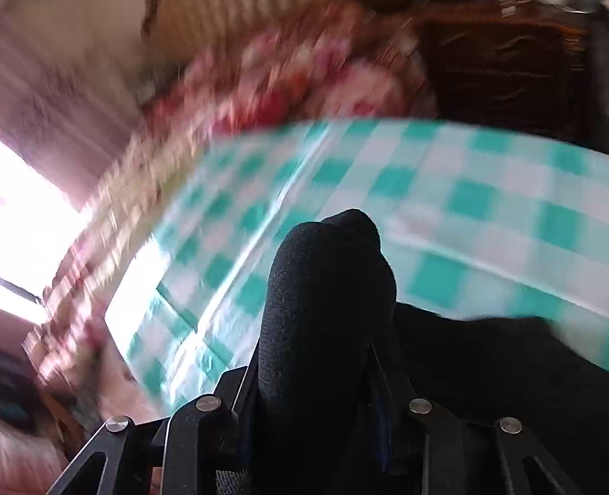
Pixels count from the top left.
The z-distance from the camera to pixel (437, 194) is 0.359 metres.
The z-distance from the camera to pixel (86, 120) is 2.007 metres.
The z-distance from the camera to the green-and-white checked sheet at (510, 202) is 0.298 metres.
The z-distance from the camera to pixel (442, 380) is 0.224 metres.
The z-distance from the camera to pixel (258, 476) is 0.077 metres.
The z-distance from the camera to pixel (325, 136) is 0.551 metres.
